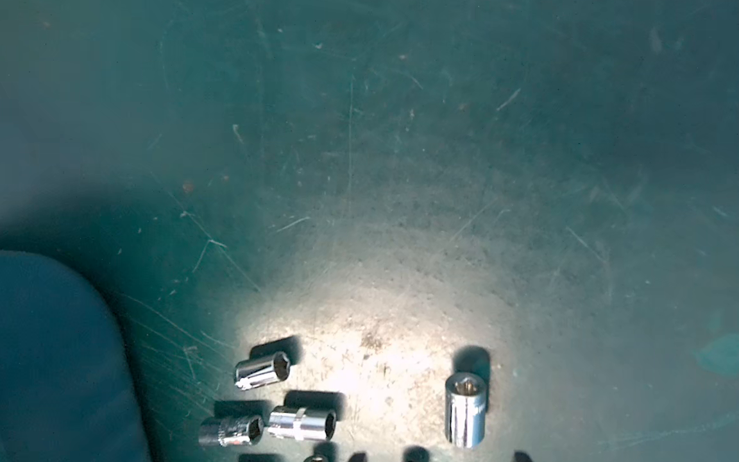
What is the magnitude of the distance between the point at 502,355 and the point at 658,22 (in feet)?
0.378

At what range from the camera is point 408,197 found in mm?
158

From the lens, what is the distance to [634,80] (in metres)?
0.126

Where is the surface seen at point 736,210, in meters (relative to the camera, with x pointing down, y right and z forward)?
(-0.006, 0.118, 0.124)

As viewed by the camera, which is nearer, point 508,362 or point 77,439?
point 508,362

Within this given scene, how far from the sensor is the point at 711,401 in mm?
137

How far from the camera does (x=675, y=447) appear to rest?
145mm

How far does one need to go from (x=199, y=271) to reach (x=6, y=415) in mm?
72

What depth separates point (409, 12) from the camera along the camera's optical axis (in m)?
0.144

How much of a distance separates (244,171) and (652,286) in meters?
0.155

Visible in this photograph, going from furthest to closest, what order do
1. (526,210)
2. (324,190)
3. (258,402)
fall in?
(258,402)
(324,190)
(526,210)

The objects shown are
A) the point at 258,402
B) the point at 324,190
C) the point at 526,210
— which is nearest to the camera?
the point at 526,210

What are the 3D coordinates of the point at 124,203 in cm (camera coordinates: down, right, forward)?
(-1.0, -10.0, 19.7)

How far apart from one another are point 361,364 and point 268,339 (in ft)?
0.137

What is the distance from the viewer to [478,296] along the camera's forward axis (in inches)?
6.17

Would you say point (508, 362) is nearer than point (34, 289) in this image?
Yes

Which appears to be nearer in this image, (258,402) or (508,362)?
(508,362)

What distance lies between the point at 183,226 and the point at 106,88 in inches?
2.24

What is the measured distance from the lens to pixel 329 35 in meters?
0.155

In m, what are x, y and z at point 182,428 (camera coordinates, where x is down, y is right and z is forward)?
(0.088, -0.087, 0.216)

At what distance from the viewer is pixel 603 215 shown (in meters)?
0.137

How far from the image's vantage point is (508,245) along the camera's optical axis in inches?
5.88

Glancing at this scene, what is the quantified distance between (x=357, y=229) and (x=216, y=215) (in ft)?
0.196
